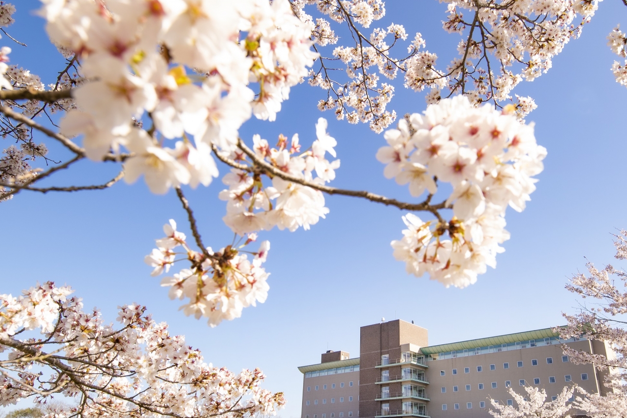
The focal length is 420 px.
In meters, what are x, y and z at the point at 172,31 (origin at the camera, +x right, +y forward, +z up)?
(-0.26, 0.88, 0.34)

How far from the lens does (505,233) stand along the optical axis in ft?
4.57

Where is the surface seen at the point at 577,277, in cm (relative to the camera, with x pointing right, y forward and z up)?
(553, 810, -144)

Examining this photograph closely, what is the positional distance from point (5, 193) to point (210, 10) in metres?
1.33

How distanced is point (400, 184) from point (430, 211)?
137 millimetres

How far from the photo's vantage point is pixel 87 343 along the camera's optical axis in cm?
407

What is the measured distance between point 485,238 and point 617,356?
29.1ft

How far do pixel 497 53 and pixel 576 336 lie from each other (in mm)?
6708

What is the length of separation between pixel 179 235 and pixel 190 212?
1.27 feet

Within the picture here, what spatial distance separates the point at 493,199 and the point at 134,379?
5.10m

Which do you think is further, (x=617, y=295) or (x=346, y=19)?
(x=617, y=295)

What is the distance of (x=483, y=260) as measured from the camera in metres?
1.42

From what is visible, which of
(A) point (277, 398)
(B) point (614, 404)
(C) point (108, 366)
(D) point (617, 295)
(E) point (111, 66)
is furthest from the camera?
(B) point (614, 404)

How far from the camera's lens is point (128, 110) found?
929 mm

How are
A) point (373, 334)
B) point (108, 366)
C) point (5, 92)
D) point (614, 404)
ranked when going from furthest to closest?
point (373, 334) > point (614, 404) > point (108, 366) > point (5, 92)

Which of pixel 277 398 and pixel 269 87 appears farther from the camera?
pixel 277 398

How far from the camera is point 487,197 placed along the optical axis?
4.17 feet

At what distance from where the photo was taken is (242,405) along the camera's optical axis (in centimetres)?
510

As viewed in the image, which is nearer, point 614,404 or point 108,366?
point 108,366

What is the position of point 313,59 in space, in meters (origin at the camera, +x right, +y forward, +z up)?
(0.01, 1.49, 0.50)

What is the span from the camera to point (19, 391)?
4424 mm

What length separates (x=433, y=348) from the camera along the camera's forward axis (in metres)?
45.5

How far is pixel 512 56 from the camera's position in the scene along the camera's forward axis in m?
4.18
